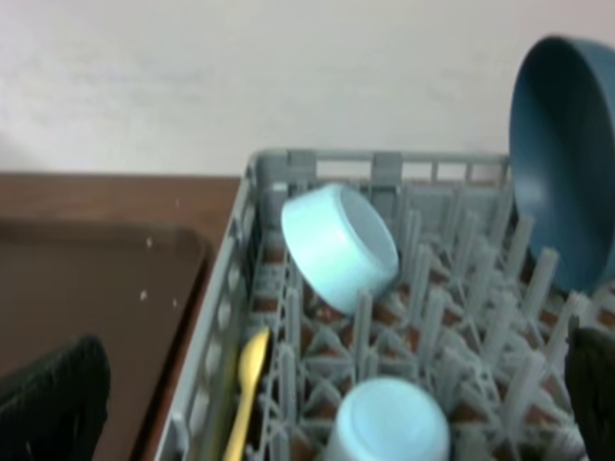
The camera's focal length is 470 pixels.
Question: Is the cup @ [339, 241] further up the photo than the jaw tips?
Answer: Yes.

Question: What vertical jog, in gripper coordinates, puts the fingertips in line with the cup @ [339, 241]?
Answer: Down 10.8 centimetres.

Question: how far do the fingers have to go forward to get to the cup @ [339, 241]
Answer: 24.6 centimetres.

